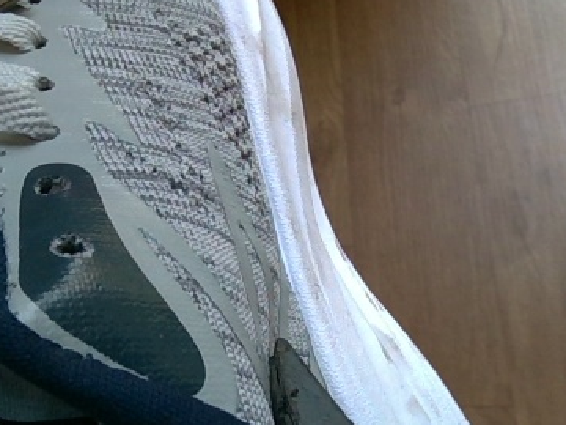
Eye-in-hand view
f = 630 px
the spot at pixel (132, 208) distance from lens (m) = 0.084
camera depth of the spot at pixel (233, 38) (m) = 0.134
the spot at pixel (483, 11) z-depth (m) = 0.633
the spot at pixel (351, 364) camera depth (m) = 0.126
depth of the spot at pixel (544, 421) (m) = 0.502
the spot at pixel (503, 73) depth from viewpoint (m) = 0.608
